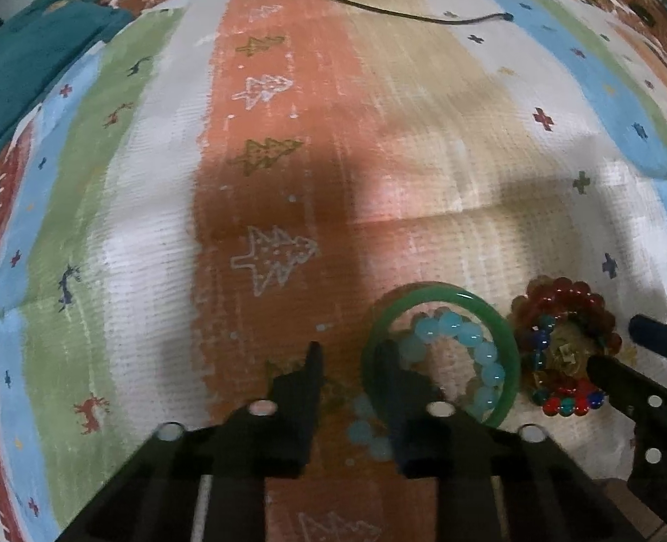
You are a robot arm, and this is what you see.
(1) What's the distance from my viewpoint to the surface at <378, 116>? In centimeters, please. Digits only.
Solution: 16.8
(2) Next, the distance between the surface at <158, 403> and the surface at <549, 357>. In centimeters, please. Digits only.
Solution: 19.4
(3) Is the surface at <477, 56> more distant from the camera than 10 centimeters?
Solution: Yep
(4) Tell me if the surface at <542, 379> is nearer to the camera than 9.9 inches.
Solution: Yep
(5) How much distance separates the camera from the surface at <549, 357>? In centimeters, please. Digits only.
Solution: 12.0
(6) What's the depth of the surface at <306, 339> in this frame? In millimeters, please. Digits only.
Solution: 132
